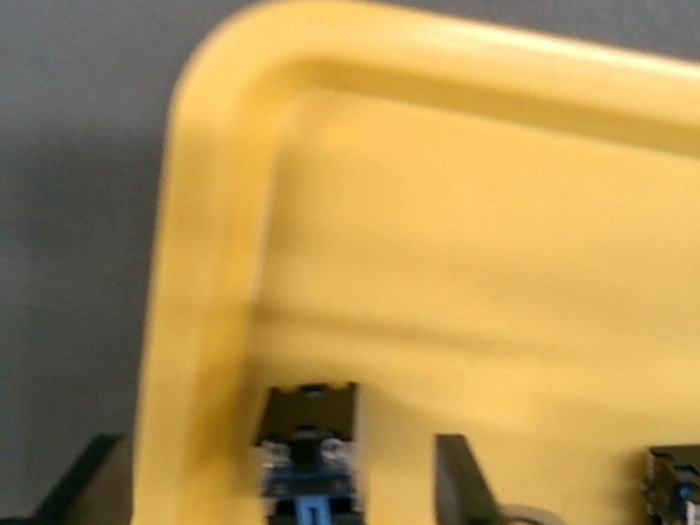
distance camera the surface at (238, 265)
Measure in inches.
7.6
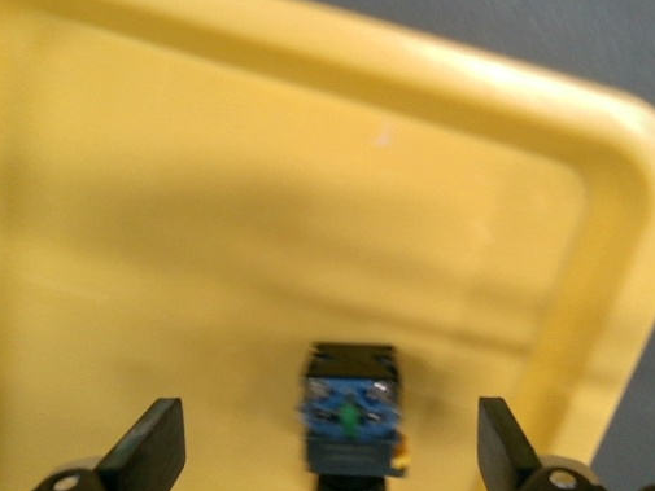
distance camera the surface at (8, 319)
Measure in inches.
8.5
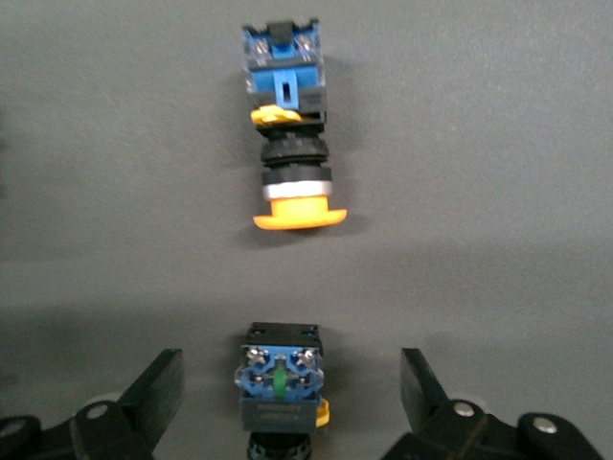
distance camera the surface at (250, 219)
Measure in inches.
7.0
